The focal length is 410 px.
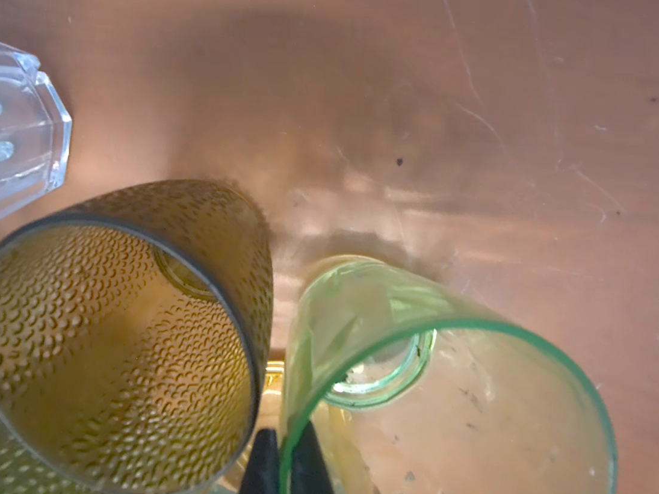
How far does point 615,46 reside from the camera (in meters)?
0.14

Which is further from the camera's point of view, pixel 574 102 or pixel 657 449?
pixel 657 449

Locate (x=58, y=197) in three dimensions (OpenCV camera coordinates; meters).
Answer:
(-0.117, -0.020, 0.159)

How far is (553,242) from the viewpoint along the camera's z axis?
0.16 meters

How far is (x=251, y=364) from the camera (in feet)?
0.28

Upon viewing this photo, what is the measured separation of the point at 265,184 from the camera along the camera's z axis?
0.16 meters

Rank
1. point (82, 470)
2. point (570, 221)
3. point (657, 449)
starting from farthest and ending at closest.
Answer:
point (657, 449)
point (570, 221)
point (82, 470)

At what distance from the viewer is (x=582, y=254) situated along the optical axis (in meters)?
0.17

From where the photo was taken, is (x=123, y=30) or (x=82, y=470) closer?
(x=82, y=470)

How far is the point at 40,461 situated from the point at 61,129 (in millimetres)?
111

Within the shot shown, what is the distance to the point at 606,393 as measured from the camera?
0.19 m

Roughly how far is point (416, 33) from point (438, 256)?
77 millimetres

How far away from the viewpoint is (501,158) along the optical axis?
0.15 m

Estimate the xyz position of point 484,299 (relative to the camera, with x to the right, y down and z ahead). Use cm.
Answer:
(5.9, 1.9, 17.2)

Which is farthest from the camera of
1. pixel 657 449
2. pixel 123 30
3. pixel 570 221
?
pixel 657 449

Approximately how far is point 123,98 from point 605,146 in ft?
0.57

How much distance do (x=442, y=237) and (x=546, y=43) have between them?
0.226ft

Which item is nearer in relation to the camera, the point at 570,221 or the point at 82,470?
the point at 82,470

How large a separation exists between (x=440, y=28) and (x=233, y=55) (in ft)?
0.23

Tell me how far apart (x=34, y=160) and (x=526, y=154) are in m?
0.18

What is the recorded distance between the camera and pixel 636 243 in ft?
0.54

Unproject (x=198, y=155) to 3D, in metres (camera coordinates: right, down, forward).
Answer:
(-0.052, -0.034, 0.152)

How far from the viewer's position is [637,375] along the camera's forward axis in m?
0.18
